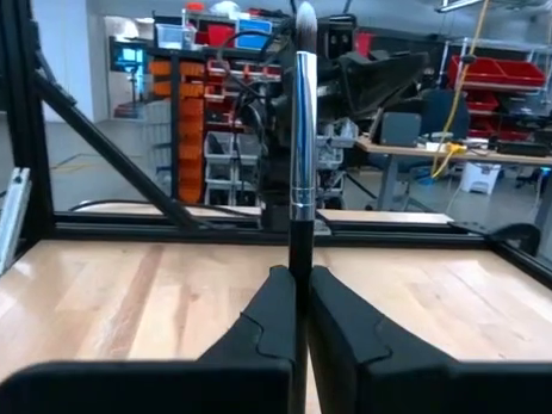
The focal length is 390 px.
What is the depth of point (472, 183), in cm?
417.4
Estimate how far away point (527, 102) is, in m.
4.344
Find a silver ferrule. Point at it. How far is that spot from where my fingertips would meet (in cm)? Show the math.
Where the fingertips would meet: at (297, 282), depth ≈ 10.9 cm
Silver ferrule: at (304, 82), depth ≈ 9.8 cm
Forward = object depth − fingertip depth = 9.8 − 10.9 = -1.1 cm
Right of the fingertips ≈ 0.1 cm
Down from the fingertips ≈ -5.2 cm
Total distance = √(forward² + right² + down²) = √((-1.1)² + 0.1² + (-5.2)²) = 5.3 cm
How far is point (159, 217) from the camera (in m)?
0.628
